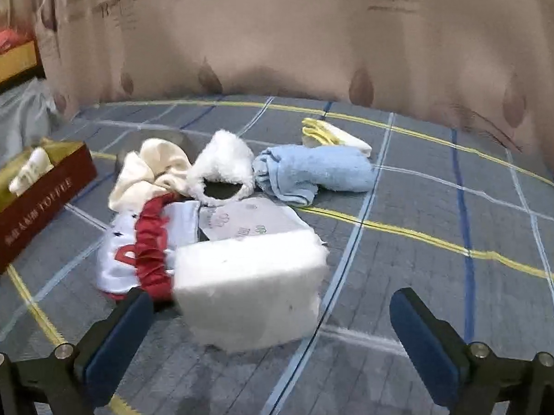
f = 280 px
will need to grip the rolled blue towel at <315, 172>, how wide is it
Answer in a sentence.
The width across the rolled blue towel at <315, 172> works out to 0.047 m.

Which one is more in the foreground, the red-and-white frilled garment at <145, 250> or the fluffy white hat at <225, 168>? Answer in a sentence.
The nearer to the camera, of the red-and-white frilled garment at <145, 250> and the fluffy white hat at <225, 168>, is the red-and-white frilled garment.

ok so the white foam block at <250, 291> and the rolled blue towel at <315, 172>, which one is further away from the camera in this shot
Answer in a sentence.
Between the white foam block at <250, 291> and the rolled blue towel at <315, 172>, the greater distance from the camera belongs to the rolled blue towel.

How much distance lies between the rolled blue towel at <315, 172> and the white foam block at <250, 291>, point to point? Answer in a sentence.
Measured point to point, the rolled blue towel at <315, 172> and the white foam block at <250, 291> are 0.156 m apart.

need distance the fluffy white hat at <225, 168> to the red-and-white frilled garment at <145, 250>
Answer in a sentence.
The red-and-white frilled garment at <145, 250> lies at a distance from the fluffy white hat at <225, 168> of about 0.113 m.

